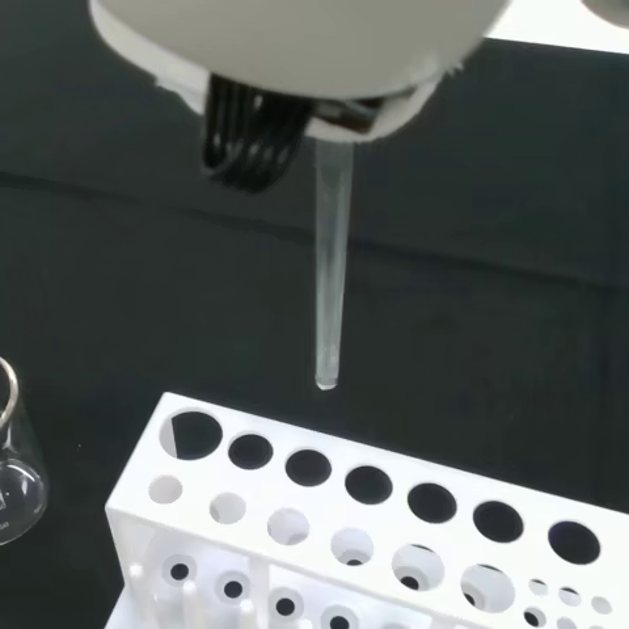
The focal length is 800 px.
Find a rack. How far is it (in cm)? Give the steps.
Location: (351, 518)
Opposite edges: (105, 511), (612, 511)
Apparent size = 612 − 105 = 507 px
Real size ≈ 22.7 cm
Depth = focal length × real size ÷ apparent size = 800 × 22.7 ÷ 507 = 35.8 cm
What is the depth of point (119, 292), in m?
0.59
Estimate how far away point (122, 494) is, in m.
0.38
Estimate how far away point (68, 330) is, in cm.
57.0
